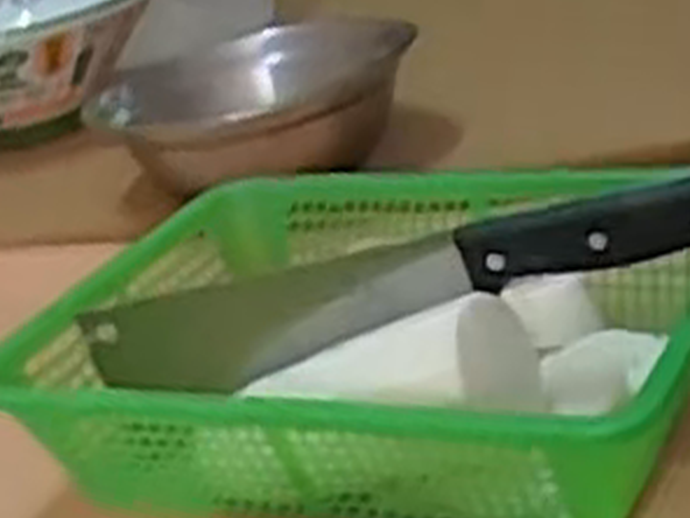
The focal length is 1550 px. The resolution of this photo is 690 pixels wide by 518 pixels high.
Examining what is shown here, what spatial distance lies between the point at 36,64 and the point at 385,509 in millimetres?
602

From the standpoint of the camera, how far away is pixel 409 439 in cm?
56.0

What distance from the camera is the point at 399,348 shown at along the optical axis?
58.2 centimetres

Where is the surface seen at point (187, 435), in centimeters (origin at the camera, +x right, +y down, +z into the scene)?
(-6.0, 6.7, 60.6)

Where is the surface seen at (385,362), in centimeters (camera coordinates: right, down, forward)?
(1.6, 3.9, 58.4)

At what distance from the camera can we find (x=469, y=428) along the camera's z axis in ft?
1.731

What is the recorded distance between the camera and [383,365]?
583 mm

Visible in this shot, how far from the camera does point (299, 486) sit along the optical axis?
0.611 m

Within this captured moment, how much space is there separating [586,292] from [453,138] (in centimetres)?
36.3

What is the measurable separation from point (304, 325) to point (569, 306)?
125 millimetres

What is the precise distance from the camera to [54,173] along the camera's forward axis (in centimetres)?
100.6

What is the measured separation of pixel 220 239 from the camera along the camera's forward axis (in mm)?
770

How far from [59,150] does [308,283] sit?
407 millimetres

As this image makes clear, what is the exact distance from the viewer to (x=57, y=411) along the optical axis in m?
0.625

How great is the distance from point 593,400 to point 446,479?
0.246ft

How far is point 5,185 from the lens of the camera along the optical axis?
3.328 ft

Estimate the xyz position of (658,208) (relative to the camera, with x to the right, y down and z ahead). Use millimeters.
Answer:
(112, -18, 551)
